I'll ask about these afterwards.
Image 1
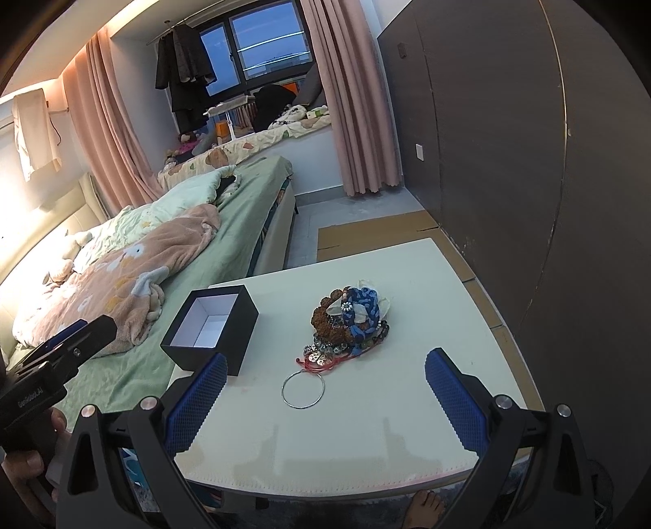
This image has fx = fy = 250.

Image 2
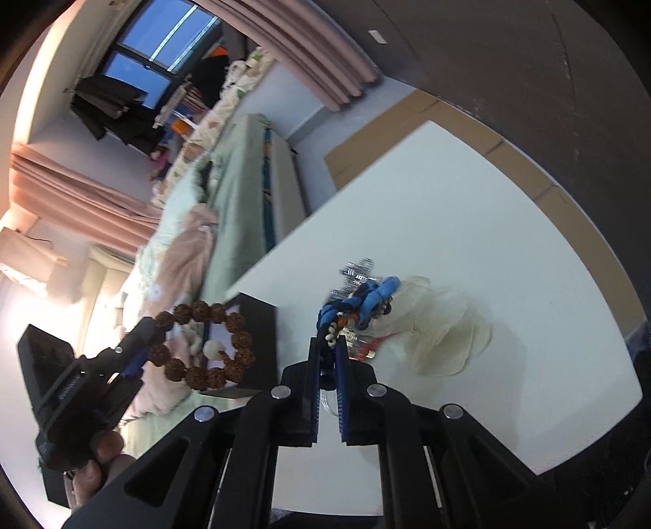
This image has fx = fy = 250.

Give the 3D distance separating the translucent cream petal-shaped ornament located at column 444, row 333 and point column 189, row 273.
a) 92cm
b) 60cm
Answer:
b) 60cm
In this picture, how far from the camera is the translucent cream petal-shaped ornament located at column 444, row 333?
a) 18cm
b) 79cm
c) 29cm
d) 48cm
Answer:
a) 18cm
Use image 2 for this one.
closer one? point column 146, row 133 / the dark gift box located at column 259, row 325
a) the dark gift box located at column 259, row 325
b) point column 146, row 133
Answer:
a) the dark gift box located at column 259, row 325
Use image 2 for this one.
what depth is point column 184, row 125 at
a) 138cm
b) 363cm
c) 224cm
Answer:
a) 138cm
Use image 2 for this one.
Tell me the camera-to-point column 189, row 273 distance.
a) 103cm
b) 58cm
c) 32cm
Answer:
b) 58cm
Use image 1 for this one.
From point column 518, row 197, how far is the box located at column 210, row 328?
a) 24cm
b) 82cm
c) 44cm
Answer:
b) 82cm
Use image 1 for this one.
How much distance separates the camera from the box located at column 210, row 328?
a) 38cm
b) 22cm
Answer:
a) 38cm
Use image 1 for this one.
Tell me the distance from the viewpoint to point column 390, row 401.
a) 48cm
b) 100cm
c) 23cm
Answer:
c) 23cm
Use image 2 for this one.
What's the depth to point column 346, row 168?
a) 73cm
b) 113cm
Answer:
b) 113cm
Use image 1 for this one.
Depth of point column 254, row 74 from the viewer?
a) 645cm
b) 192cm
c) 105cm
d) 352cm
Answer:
b) 192cm
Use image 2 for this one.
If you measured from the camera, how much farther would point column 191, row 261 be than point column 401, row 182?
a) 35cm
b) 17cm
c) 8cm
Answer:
a) 35cm
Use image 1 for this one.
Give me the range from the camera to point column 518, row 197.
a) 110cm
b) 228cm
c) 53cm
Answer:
c) 53cm
